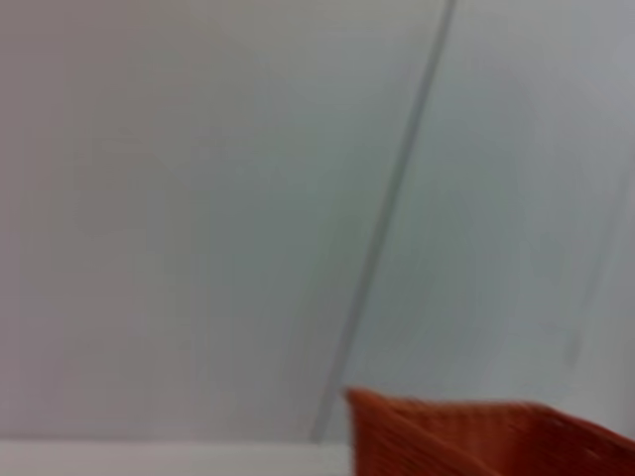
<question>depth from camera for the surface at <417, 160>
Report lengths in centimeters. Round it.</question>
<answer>59</answer>
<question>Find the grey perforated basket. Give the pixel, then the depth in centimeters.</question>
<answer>no grey perforated basket visible</answer>
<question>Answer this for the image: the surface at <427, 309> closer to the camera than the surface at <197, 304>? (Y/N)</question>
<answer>N</answer>
